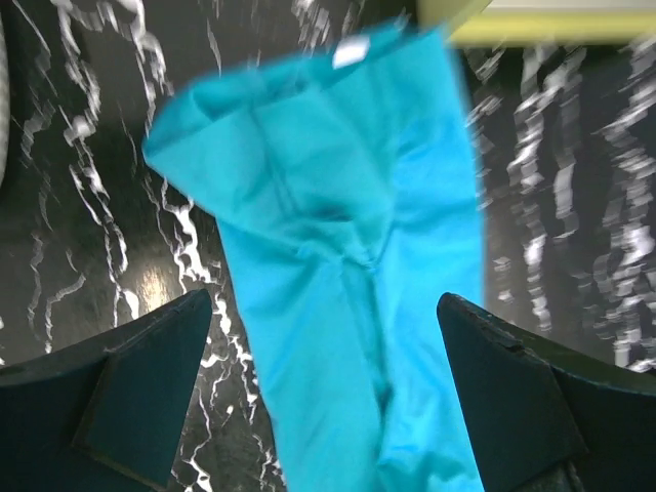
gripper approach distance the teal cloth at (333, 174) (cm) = 17.7
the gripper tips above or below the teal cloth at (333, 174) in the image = below
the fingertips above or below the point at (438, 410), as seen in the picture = above
